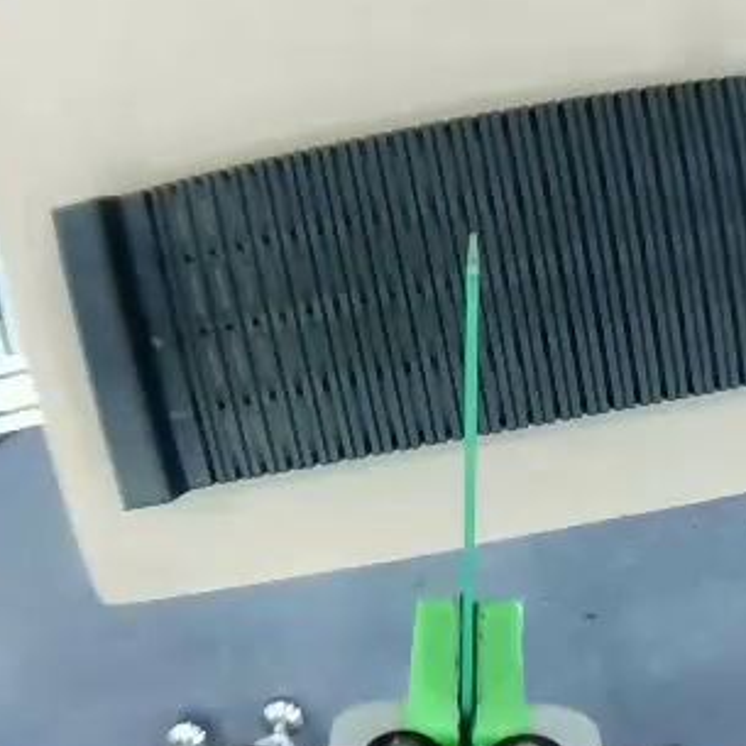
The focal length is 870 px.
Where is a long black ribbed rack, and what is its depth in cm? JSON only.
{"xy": [698, 238], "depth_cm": 47.5}
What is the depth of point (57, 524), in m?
1.509
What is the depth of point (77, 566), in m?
1.526
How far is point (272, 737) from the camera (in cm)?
155.7
